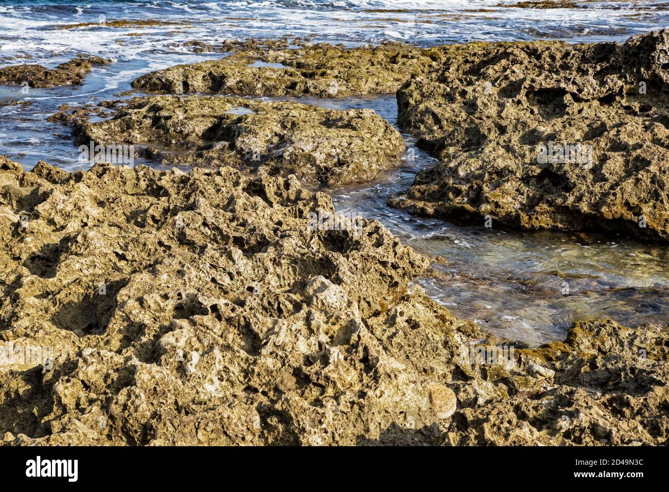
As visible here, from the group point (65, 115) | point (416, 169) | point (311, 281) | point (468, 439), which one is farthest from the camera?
point (65, 115)

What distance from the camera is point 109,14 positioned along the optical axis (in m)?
37.7

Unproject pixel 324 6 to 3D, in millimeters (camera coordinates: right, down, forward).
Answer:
(-692, -16526, 44906)

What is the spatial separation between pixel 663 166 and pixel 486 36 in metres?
24.8

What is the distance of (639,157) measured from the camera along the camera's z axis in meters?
9.56

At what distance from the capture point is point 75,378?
13.4ft

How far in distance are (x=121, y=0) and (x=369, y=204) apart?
127ft

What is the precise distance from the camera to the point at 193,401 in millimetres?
4000

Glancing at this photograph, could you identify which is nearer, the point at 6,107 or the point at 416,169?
the point at 416,169

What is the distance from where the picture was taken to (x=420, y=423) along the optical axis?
160 inches

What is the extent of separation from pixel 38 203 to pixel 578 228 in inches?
283

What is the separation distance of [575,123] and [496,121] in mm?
1732

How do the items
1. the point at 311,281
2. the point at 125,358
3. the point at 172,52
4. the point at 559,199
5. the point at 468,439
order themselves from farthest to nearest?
the point at 172,52 → the point at 559,199 → the point at 311,281 → the point at 125,358 → the point at 468,439

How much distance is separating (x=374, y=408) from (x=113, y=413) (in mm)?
1549

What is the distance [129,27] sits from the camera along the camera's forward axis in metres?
32.8

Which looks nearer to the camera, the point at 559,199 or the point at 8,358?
the point at 8,358

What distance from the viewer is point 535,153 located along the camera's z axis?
10.3 meters

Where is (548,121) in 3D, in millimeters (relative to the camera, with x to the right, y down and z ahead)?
(3950, -2305, 12023)

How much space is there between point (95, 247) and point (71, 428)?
272 cm

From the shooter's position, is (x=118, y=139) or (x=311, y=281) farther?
(x=118, y=139)

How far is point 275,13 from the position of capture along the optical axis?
41250 millimetres

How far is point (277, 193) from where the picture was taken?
27.5ft

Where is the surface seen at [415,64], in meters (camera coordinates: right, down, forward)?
(2.75, -6.17, 22.08)
